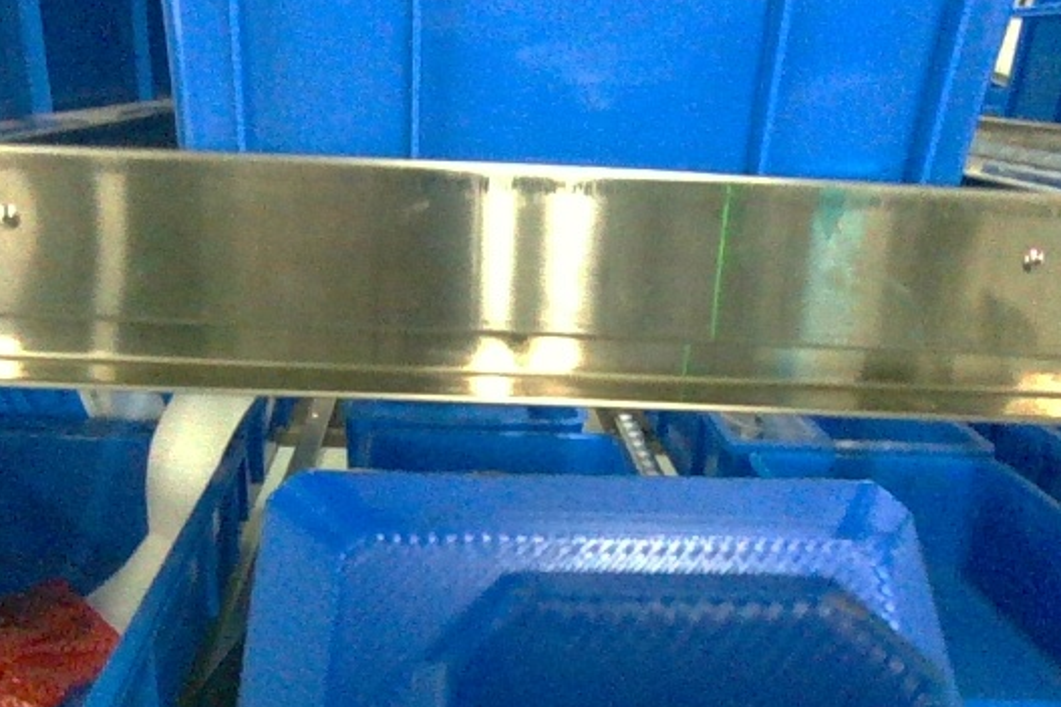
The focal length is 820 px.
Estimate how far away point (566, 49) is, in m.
0.299
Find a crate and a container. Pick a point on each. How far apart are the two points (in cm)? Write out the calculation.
Crate: at (437, 23), depth ≈ 29.3 cm
Container: at (554, 621), depth ≈ 7.0 cm
Gap in the image plane ≈ 15.4 cm
Depth gap = 29.3 - 7.0 = 22.3 cm
Total distance = √(gap in the image plane² + depth gap²) = √(15.4² + 22.3²) = 27.1 cm
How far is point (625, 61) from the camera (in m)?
0.302
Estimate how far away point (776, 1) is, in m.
0.294
